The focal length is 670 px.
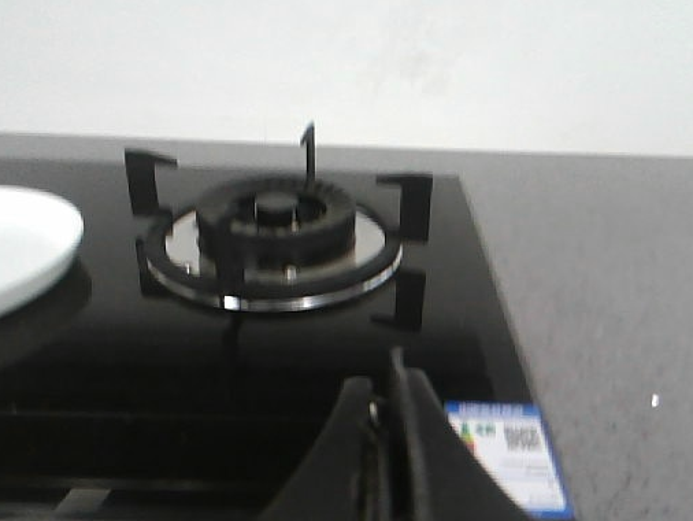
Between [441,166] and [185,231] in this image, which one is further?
[441,166]

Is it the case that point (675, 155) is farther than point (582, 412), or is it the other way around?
point (675, 155)

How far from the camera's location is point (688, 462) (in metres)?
0.304

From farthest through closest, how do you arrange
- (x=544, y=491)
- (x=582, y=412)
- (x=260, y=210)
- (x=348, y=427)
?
(x=260, y=210), (x=582, y=412), (x=544, y=491), (x=348, y=427)

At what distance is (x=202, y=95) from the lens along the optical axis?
0.716 meters

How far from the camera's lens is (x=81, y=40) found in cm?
69.2

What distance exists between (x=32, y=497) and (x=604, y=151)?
64.2 cm

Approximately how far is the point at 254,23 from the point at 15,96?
264 mm

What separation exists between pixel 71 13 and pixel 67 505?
0.555 metres

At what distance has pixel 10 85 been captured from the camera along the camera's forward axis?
0.716 meters

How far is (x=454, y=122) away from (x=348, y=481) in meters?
0.677

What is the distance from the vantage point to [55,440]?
304mm

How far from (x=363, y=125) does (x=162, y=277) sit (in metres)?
0.365

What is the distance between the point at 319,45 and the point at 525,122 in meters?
0.233

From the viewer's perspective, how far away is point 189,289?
411 millimetres

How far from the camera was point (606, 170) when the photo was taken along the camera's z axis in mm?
671

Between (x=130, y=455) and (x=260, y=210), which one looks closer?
(x=130, y=455)

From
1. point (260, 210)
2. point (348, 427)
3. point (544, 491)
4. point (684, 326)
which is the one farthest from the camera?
point (260, 210)

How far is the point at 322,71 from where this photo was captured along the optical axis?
701 millimetres

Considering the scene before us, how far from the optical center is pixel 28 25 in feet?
2.253

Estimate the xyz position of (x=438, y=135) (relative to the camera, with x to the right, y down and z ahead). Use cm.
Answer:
(10.0, -13.6, 72.6)

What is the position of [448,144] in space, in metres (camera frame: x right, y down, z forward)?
(0.111, -0.126, 0.729)

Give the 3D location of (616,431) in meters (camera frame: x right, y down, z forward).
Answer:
(0.129, 0.081, 0.321)
